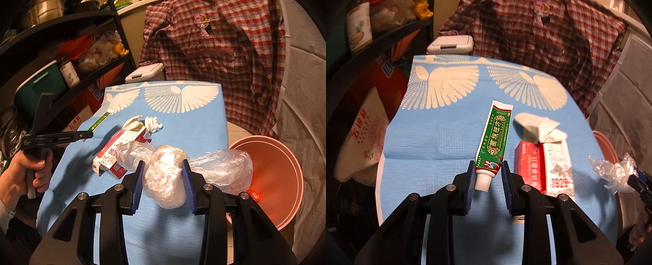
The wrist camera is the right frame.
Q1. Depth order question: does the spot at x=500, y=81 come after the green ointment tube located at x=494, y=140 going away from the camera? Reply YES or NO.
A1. YES

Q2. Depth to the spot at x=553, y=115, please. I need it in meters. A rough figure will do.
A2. ~0.28 meters

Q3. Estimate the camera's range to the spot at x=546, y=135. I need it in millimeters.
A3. ~175 millimeters

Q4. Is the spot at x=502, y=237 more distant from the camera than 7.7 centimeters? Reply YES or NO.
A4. YES

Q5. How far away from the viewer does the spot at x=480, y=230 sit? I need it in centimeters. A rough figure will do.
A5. ~12 centimeters

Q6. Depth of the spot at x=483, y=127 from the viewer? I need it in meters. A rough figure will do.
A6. ~0.22 meters

